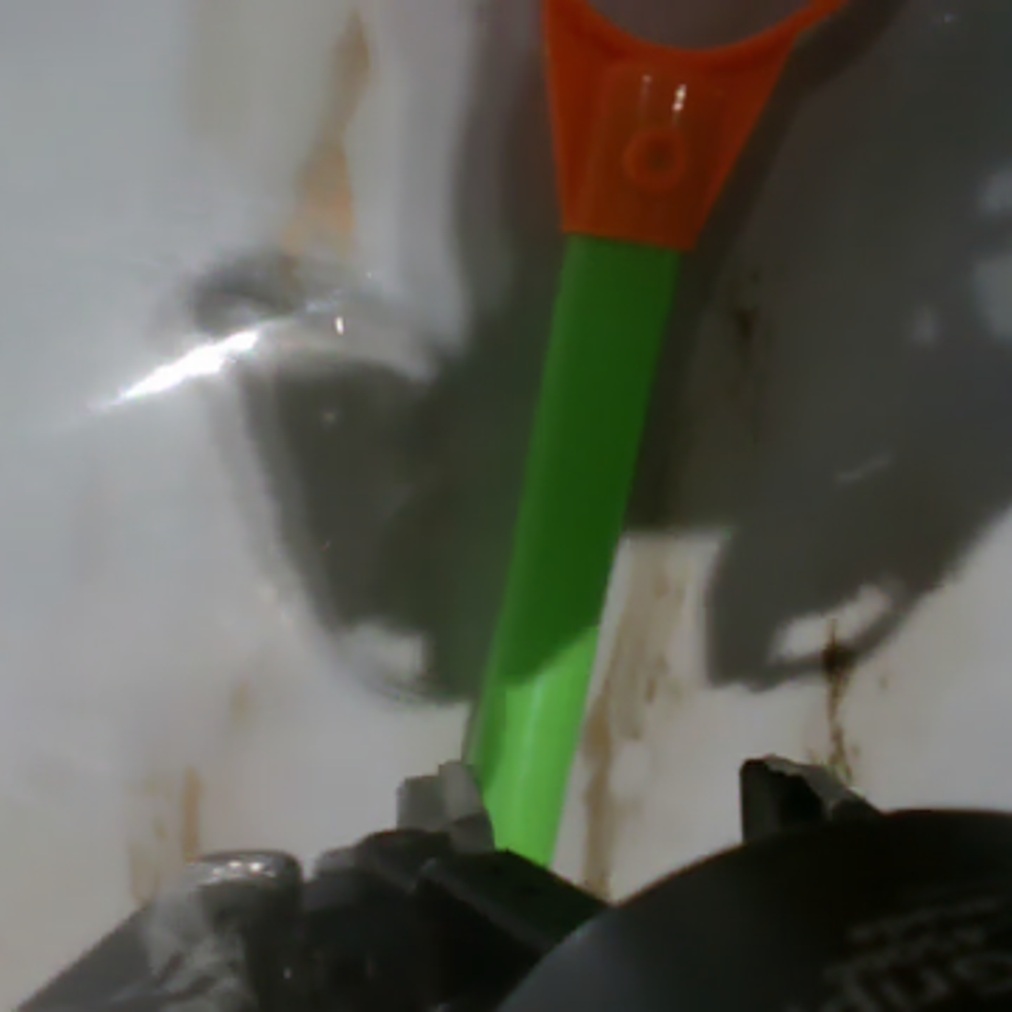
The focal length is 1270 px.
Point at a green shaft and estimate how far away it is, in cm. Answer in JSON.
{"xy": [617, 276], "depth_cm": 20.9}
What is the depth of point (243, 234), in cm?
23.1
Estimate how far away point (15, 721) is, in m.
0.257
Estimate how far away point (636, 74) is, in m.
0.204
